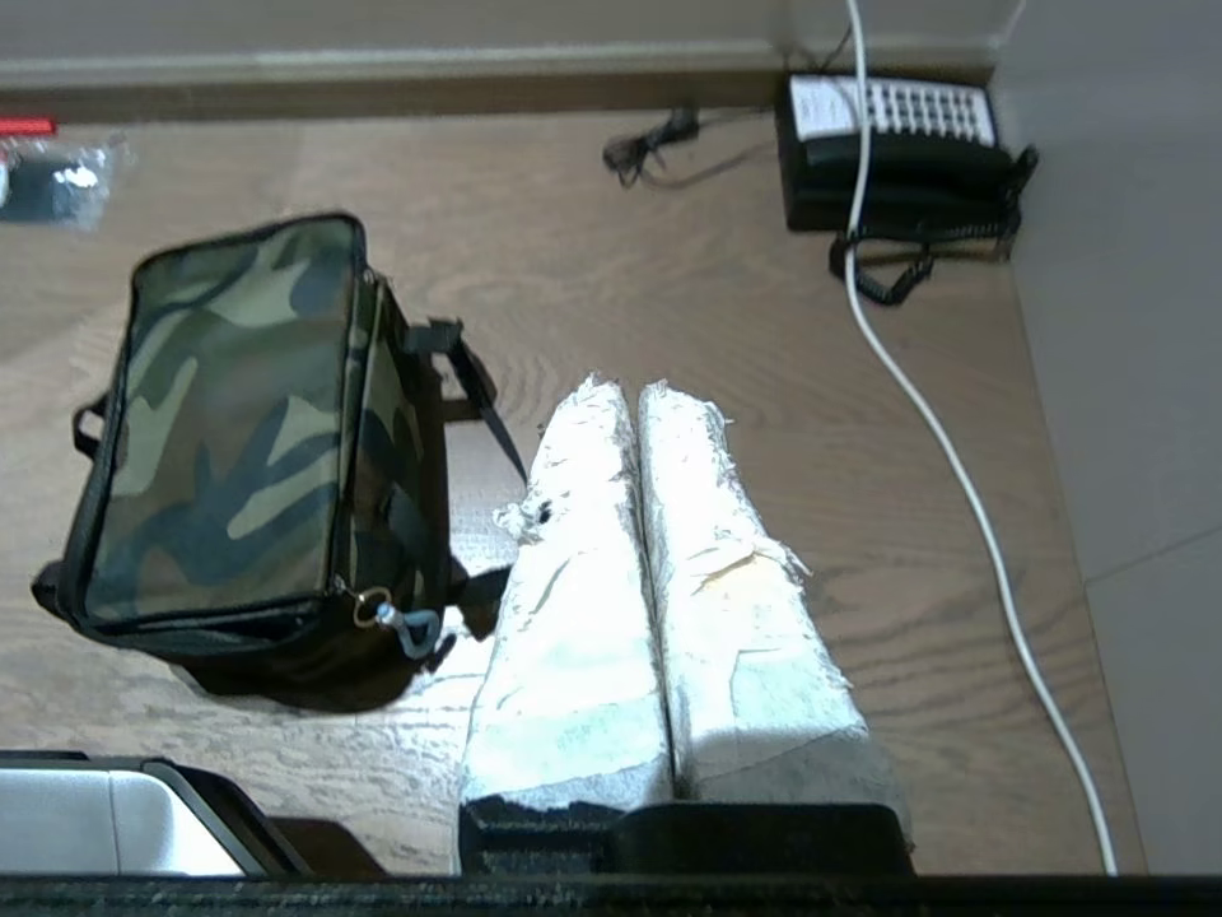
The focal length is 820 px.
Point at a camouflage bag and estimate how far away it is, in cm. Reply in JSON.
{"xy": [255, 564], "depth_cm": 52.5}
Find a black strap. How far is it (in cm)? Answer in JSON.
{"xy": [430, 339], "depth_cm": 65.0}
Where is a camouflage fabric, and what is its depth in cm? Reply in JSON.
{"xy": [237, 392], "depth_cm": 57.1}
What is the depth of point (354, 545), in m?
0.537
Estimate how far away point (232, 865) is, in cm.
39.2
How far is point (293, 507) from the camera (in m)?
0.533
